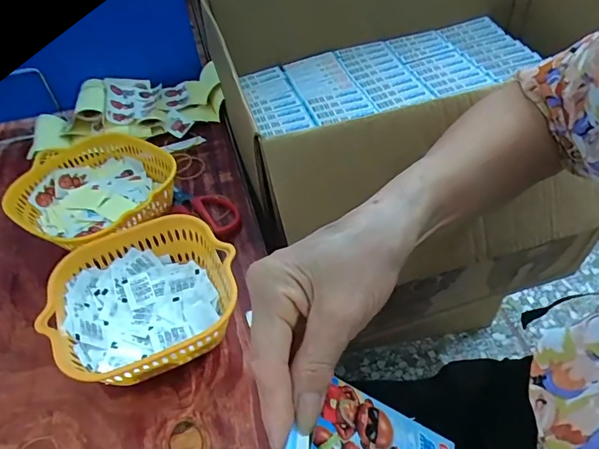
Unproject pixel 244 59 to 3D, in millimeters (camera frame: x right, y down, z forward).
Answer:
(-109, -326, 867)

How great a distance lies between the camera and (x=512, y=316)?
1.05 meters

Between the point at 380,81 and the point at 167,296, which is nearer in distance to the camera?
the point at 167,296

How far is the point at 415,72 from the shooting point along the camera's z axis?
684mm

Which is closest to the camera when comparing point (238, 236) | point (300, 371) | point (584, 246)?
point (300, 371)

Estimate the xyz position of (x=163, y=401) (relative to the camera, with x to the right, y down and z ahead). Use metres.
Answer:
(-0.106, 0.138, 0.343)

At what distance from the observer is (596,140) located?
0.913 ft

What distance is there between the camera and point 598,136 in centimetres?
27.6

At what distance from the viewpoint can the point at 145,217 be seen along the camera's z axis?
0.43 metres

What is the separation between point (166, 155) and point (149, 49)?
0.41m

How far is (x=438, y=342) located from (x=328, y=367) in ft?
2.87

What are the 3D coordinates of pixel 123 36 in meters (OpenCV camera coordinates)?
(-0.305, -0.325, 0.760)

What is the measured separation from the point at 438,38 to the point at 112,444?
0.73m

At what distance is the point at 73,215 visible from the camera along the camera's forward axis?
45.7cm

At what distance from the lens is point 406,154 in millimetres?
423

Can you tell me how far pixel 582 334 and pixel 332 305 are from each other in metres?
0.12

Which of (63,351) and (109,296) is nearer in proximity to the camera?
(63,351)

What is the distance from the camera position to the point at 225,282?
35.5 cm

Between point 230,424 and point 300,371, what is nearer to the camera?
point 300,371

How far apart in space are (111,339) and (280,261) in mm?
220

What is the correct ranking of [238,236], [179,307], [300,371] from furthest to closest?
[238,236], [179,307], [300,371]

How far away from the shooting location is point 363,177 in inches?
16.93

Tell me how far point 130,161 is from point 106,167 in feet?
0.10
